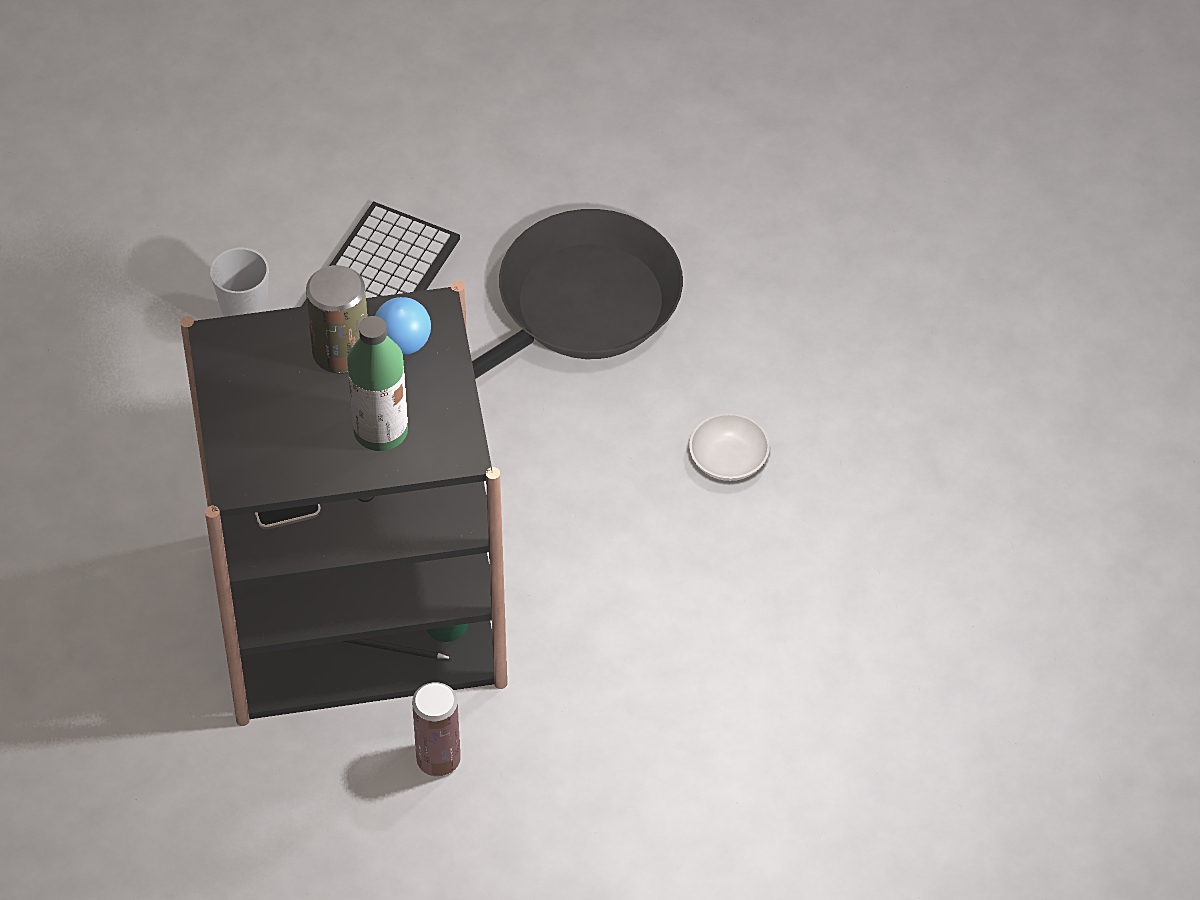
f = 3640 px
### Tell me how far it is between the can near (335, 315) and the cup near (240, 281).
69 centimetres

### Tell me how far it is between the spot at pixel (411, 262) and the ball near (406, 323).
68 centimetres

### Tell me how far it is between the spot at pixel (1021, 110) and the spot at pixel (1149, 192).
22 centimetres

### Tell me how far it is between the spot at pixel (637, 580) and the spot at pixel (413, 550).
43 centimetres

